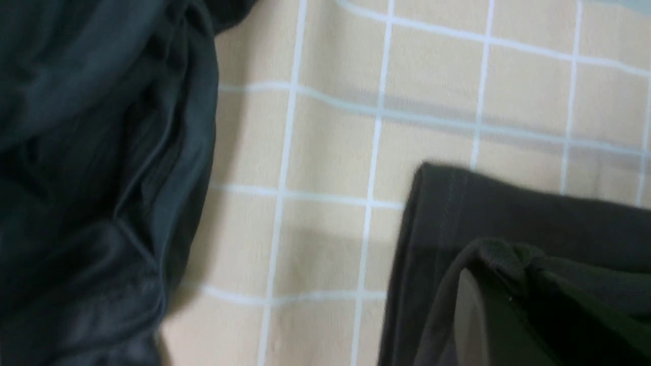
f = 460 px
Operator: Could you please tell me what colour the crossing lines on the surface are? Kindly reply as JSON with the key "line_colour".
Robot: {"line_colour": "white"}
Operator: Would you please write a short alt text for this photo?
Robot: Dark fabric items lie on a beige surface with a white grid pattern.
Operator: Tell me which of the dark grey garment located at (x=92, y=177) and point (x=399, y=118) is more distant from the lens.
Robot: point (x=399, y=118)
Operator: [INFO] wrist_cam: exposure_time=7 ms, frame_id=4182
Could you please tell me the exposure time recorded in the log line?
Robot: The recorded exposure time is 7 ms.
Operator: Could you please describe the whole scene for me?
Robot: The photo is a slightly blurry close-up of a beige surface marked with a white grid. Rumpled dark fabric lies along the left side, and more dark fabric lies at the lower right.
